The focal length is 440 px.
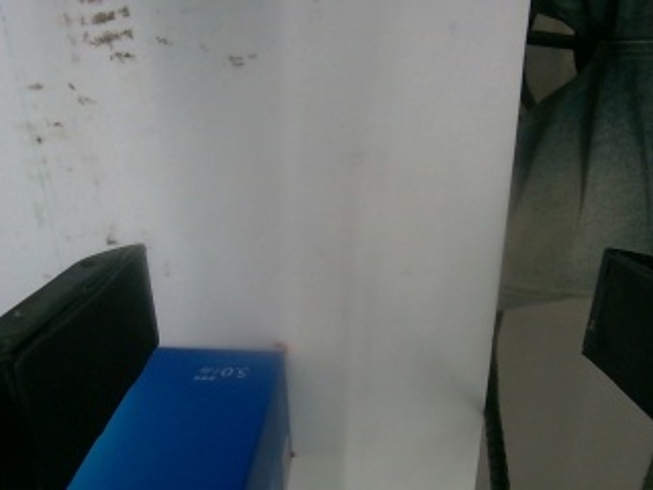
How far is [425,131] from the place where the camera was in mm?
262

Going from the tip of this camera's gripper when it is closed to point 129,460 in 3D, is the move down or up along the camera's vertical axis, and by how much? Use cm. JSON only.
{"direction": "down", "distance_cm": 10.1}

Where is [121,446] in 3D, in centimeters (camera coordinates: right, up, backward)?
(-10.8, -10.6, -23.1)

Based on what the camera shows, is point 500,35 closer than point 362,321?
Yes

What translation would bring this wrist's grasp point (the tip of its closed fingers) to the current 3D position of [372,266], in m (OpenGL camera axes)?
(0.021, -0.006, -0.177)

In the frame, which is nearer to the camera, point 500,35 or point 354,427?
point 500,35

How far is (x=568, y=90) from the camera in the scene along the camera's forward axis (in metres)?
0.408

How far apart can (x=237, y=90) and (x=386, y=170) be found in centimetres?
10.1

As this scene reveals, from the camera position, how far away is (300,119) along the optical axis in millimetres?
264

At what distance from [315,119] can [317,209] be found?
0.055 metres

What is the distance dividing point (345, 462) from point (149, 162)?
0.861 feet

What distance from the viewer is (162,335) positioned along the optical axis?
12.48 inches

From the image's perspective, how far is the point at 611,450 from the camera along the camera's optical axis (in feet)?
3.496

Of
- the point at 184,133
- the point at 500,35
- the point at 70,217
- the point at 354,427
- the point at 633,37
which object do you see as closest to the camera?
the point at 500,35

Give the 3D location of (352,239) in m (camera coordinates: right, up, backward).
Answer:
(0.016, 0.003, -0.286)

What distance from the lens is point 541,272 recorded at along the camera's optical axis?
0.406 m

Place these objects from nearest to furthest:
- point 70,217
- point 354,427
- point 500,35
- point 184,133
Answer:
point 500,35 → point 184,133 → point 70,217 → point 354,427

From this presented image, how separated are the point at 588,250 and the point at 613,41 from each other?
0.177m

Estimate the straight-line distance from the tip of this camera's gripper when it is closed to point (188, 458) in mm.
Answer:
167

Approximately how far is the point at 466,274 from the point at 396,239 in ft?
0.168

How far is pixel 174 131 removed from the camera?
27.1 cm

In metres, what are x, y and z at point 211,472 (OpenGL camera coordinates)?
(-0.056, -0.110, -0.213)

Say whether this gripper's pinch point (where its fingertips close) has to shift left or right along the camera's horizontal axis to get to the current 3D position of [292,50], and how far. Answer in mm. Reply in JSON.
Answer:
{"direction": "left", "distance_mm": 28}

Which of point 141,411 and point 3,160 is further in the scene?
point 3,160

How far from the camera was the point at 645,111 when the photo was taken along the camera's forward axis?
353mm

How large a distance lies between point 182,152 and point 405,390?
0.731ft

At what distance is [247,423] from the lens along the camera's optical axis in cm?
24.6
